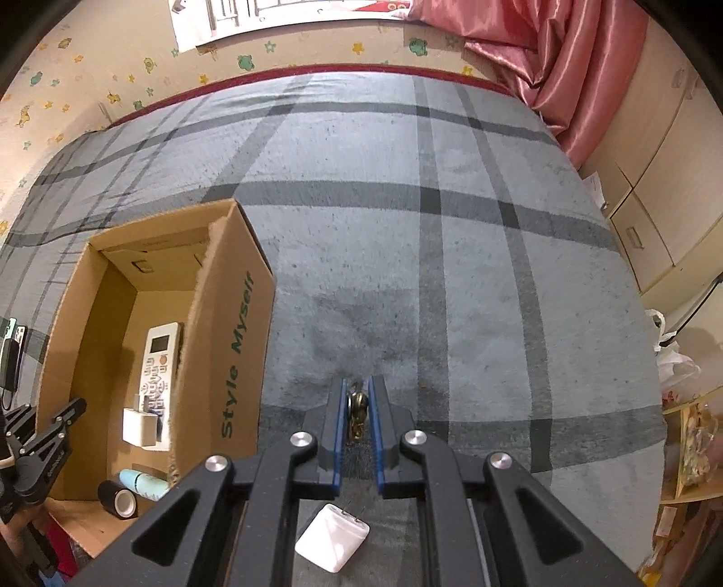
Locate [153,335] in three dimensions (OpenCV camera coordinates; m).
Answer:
(-0.222, 0.024, 0.245)

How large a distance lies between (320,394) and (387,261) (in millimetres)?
154

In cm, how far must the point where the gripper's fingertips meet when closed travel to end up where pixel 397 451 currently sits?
5.7

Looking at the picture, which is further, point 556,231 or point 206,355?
point 556,231

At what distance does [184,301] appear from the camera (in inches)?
10.92

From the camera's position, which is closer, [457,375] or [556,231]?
[457,375]

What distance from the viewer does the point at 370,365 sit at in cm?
24.6

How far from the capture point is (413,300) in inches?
10.76

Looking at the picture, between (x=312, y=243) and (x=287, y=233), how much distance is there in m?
0.036

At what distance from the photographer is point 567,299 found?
0.267 metres

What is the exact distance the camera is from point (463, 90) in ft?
1.701

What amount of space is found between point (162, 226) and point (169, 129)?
2.010 feet

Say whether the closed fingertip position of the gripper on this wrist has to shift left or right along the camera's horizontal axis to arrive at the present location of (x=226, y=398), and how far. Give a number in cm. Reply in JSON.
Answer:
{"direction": "left", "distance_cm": 8.9}

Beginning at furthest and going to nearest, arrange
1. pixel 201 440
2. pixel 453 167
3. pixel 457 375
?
pixel 453 167 > pixel 457 375 > pixel 201 440

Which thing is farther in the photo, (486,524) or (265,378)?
(265,378)

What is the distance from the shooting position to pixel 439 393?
9.09 inches

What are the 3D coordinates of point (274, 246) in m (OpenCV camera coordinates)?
(-0.094, -0.077, 0.305)

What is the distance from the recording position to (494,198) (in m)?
0.343

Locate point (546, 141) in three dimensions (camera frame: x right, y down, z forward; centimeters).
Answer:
(42.6, -38.6, 42.4)

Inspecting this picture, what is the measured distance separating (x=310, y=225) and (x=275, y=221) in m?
0.046

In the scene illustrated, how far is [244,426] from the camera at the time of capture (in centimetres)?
18.9

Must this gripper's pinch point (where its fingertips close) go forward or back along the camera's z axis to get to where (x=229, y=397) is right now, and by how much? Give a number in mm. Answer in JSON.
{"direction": "forward", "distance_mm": 42}

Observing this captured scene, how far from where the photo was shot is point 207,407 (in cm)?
14.2

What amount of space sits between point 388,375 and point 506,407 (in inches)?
4.60

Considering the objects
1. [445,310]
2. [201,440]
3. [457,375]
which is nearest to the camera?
[201,440]

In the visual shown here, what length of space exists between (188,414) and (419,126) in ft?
1.809

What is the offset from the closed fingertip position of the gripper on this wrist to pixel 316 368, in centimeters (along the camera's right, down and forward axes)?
(-3.8, 1.2, 11.7)
